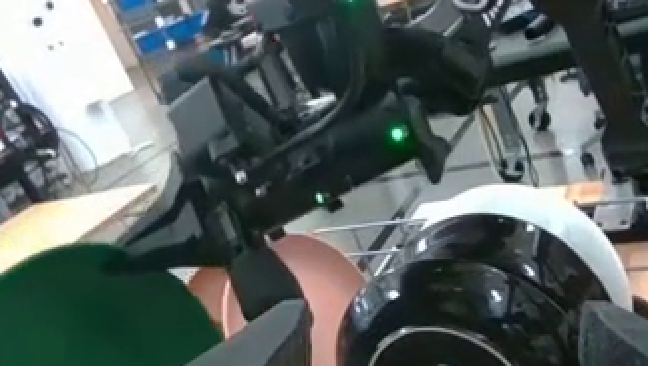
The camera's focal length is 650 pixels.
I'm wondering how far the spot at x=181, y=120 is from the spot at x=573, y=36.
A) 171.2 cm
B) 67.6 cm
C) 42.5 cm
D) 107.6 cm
C
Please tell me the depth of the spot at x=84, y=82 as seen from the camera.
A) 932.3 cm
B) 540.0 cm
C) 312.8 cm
B
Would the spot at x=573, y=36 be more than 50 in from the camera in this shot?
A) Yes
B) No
B
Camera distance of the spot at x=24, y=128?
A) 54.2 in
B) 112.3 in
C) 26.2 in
B
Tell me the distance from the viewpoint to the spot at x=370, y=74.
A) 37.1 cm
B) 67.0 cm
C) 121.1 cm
A
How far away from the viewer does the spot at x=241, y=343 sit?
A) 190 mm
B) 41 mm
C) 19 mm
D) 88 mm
D
